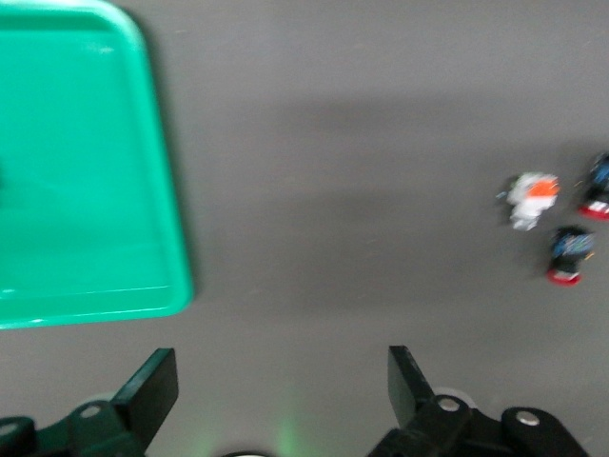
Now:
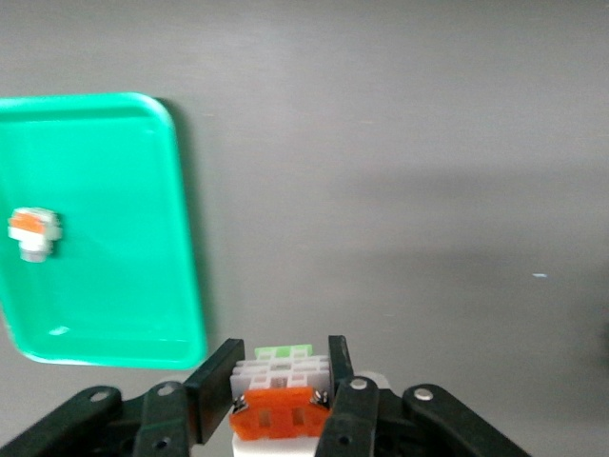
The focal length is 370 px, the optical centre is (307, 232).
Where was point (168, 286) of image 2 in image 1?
[142, 231]
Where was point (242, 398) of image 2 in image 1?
moved
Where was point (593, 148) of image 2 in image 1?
[555, 80]
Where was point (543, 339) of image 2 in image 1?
[497, 252]
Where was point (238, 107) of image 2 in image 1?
[219, 24]
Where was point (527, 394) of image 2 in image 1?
[480, 300]
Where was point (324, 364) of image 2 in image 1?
moved
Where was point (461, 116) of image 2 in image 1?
[449, 45]
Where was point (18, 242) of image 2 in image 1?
out of view
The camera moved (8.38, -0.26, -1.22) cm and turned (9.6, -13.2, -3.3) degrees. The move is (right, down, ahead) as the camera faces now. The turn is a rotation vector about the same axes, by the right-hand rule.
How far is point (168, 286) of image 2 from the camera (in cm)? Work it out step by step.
In image 1: (142, 231)
Lens distortion: small
With the camera's turn undone = (142, 231) rotated by (-9.6, 13.2, 3.3) degrees = (234, 285)
Shift in x = 234 - 168 = 66 px
Pixels from centre = 234 - 307 = -73 px
Depth = (focal length * move right - pixels from centre * move ahead) / shift = (370 * 8.38 - (-73) * (-1.22)) / 66 = (3100.6 - 89.06) / 66 = 3011.54 / 66 = 45.6 cm
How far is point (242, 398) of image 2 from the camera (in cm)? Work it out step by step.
In image 1: it moved, so can't triangulate
Depth ≈ 12.8 cm
